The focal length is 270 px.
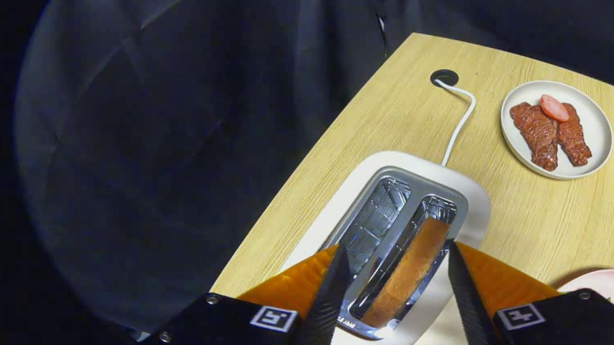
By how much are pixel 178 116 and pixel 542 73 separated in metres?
0.888

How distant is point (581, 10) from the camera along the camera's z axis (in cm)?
22.1

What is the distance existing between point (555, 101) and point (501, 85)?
12.2 cm

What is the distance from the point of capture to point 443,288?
151 mm

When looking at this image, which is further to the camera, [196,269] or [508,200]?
[196,269]

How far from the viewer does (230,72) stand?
690 millimetres

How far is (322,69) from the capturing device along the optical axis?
0.820 meters

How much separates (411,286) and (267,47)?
763 millimetres

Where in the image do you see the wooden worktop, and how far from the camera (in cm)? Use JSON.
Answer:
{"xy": [563, 227], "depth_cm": 22.9}

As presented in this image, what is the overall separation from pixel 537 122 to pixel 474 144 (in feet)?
0.369

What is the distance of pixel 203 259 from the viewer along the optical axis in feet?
2.794

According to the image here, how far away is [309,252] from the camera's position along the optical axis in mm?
212

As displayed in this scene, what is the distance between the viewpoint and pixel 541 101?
0.287 m

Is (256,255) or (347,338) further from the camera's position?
(256,255)

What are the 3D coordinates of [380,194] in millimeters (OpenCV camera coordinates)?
(59, 21, 211)

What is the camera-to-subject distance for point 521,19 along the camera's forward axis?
0.379 meters

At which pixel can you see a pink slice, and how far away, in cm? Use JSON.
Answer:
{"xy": [555, 109], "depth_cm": 26.9}

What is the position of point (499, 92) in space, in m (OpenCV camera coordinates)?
(0.343, -0.165, 0.370)

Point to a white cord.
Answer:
(460, 122)

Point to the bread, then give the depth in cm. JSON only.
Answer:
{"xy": [408, 272], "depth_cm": 17.0}

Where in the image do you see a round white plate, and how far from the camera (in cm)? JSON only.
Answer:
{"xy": [599, 118], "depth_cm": 22.6}

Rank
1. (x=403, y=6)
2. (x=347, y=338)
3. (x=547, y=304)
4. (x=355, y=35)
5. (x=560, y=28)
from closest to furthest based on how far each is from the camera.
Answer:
(x=547, y=304) < (x=347, y=338) < (x=560, y=28) < (x=403, y=6) < (x=355, y=35)

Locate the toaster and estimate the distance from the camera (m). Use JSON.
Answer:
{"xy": [392, 243], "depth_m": 0.187}
